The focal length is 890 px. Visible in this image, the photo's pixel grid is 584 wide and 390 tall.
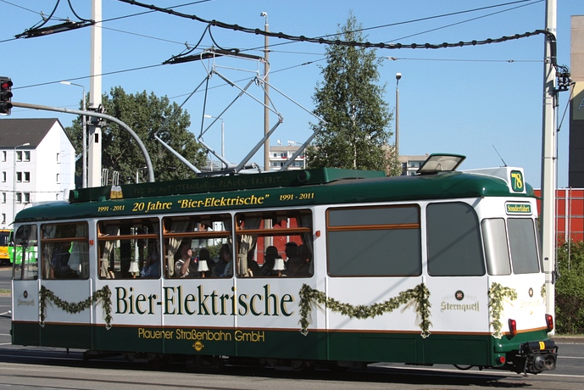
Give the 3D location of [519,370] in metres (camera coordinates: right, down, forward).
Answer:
(3.13, 2.41, 12.18)

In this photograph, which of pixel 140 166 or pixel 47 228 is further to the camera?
pixel 140 166

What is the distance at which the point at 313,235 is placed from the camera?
534 inches

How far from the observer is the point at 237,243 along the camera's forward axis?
14443 millimetres

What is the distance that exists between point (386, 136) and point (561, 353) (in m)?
17.6

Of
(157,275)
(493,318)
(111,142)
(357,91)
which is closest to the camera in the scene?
(493,318)

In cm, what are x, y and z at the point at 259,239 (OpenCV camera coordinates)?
(-52, 72, 1424)

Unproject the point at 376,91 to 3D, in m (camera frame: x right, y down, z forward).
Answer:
(3.24, -3.97, 34.13)

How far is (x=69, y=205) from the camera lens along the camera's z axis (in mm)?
16998

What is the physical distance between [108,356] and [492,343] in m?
8.08

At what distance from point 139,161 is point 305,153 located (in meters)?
43.2

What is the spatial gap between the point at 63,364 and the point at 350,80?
1933cm

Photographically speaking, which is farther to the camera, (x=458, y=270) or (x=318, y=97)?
(x=318, y=97)

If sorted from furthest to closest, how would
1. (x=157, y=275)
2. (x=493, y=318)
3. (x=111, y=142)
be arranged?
1. (x=111, y=142)
2. (x=157, y=275)
3. (x=493, y=318)

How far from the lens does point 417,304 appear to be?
12531mm

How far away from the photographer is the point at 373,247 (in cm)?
1305

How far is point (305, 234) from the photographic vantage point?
13672 mm

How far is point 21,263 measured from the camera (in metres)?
17.9

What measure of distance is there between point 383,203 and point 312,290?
5.84ft

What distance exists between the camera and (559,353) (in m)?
17.4

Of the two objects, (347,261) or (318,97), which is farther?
(318,97)

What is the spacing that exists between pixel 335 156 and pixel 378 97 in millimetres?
3080

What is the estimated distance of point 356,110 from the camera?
34.0 m
